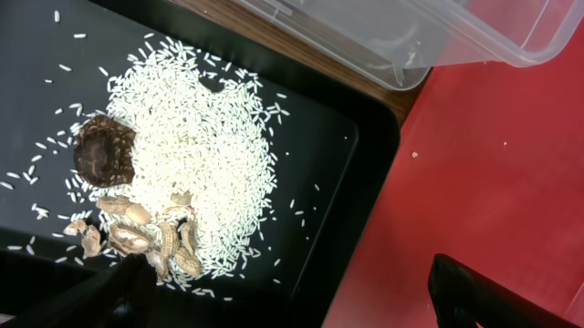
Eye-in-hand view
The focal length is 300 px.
(1) In this wrist-cam shot, is the black tray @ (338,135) right of the fingers?
Solution: yes
(2) Moving forward 2.5 inches along where it's aimed, does the hand stay short of the black tray?
Solution: yes
